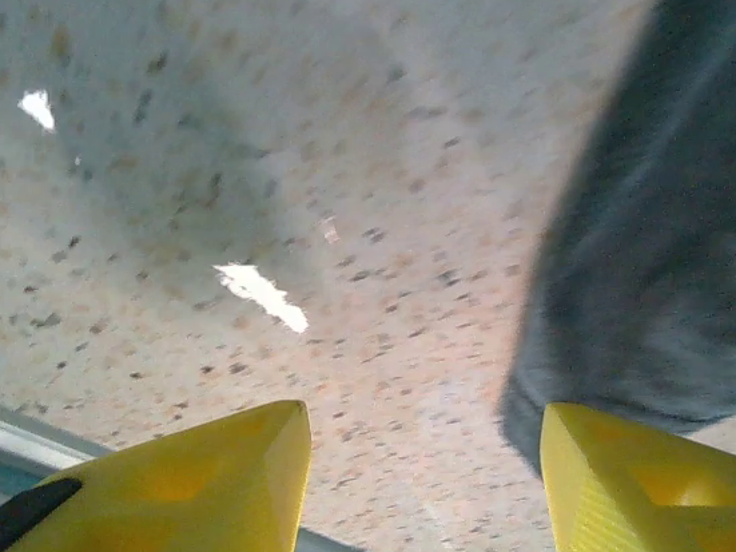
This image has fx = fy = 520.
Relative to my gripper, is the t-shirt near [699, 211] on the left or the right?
right
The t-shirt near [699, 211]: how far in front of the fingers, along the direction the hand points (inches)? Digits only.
2.1
